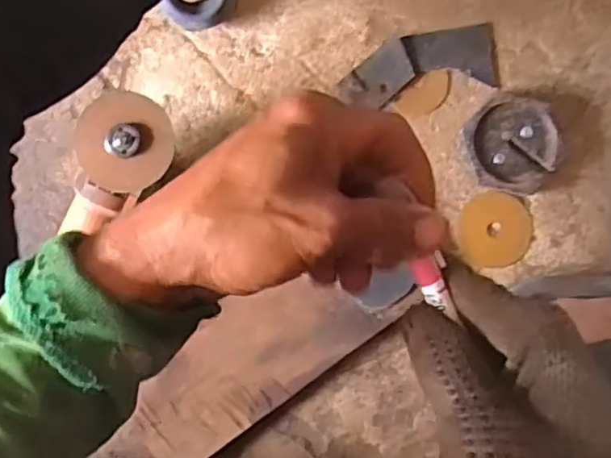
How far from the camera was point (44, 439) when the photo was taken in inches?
9.24

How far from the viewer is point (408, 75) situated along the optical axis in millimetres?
659

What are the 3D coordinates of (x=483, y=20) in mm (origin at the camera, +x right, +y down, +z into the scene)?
(183, -215, 666)

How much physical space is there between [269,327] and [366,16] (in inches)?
13.05

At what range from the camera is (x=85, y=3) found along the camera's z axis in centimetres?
50.4

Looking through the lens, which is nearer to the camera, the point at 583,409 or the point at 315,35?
the point at 583,409

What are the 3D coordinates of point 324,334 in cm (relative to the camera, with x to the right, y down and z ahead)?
(1.9, 10.5, 64.1)

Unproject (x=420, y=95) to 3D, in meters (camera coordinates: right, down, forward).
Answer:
(0.118, -0.137, 0.662)

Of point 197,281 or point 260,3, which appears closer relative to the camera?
point 197,281

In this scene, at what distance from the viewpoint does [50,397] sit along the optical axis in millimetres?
225

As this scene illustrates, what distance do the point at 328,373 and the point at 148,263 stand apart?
460mm

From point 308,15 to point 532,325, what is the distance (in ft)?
1.587

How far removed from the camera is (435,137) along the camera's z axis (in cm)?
66.7

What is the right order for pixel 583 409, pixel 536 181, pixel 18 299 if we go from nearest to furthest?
pixel 18 299 < pixel 583 409 < pixel 536 181

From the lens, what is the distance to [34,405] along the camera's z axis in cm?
22.3

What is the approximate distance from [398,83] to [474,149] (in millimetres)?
102

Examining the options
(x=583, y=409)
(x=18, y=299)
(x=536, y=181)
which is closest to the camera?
(x=18, y=299)

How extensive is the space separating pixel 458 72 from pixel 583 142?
146 mm

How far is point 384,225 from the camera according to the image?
254 mm

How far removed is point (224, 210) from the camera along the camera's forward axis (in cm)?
22.5

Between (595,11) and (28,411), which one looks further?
(595,11)

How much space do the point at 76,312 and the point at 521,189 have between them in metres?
0.530

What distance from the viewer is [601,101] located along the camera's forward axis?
0.678 meters
